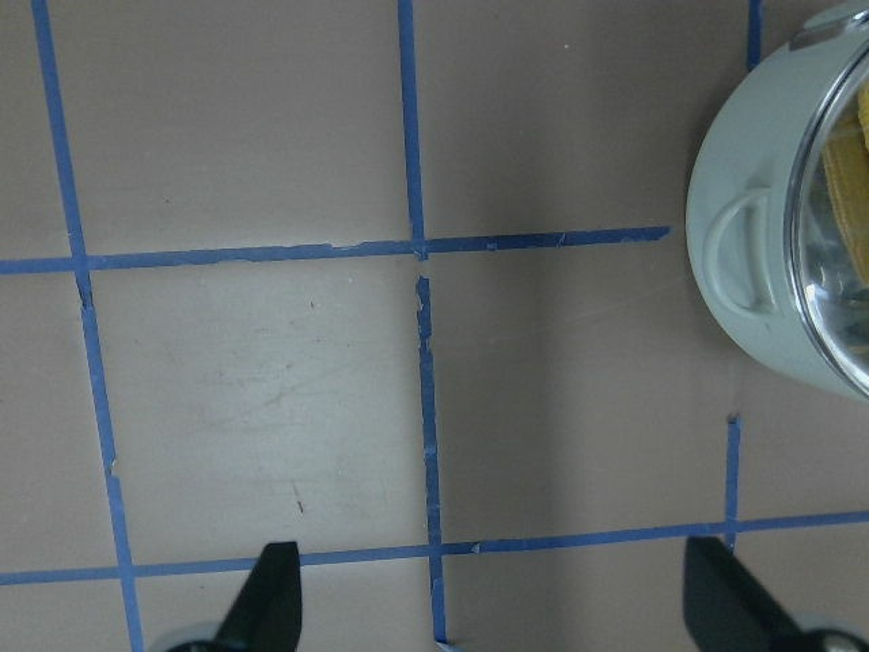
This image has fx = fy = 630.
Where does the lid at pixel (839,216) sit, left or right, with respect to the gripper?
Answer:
right
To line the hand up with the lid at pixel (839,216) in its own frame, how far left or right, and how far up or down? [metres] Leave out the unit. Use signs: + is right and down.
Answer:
0.249, -0.103
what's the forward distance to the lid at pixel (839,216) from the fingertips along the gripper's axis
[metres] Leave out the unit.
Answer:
0.259
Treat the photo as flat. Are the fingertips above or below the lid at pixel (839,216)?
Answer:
below
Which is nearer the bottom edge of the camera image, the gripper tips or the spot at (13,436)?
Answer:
the gripper tips
